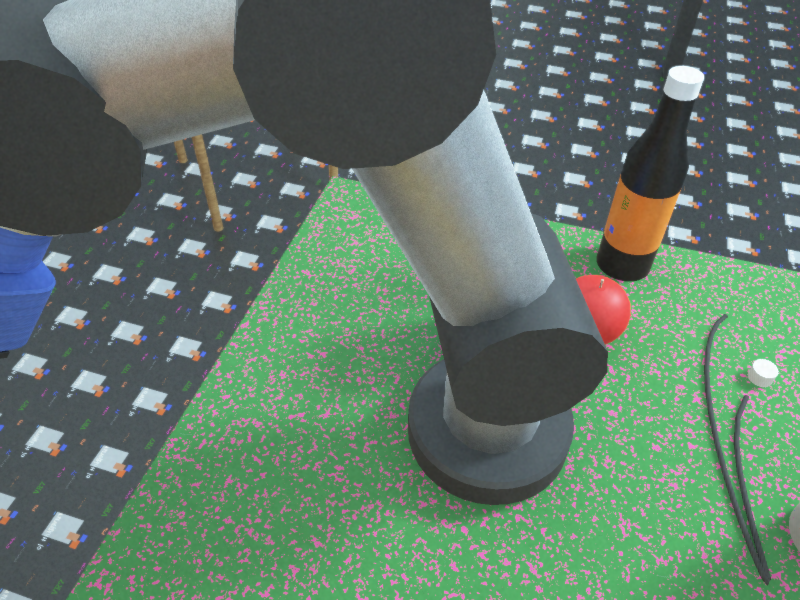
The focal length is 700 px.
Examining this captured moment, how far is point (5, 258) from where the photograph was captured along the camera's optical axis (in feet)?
1.40

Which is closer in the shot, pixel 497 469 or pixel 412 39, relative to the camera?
pixel 412 39

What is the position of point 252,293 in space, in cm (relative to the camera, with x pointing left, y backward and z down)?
(40.3, -192.0, -1.8)

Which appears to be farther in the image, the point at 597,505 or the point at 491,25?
the point at 597,505

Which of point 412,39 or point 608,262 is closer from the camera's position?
point 412,39

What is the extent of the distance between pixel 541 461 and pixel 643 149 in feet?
1.03

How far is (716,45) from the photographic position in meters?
2.91

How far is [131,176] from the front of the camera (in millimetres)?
384

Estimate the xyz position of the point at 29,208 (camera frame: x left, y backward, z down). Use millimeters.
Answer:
(206, -390, -51)

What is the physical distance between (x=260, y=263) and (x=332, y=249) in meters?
1.24

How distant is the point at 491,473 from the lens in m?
0.57

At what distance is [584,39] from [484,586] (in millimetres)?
2813

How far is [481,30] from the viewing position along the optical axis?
0.29 m

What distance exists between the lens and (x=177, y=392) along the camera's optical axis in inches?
66.70

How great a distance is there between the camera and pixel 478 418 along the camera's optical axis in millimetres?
506

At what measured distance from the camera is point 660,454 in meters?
0.62

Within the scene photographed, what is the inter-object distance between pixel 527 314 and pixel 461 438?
176 mm
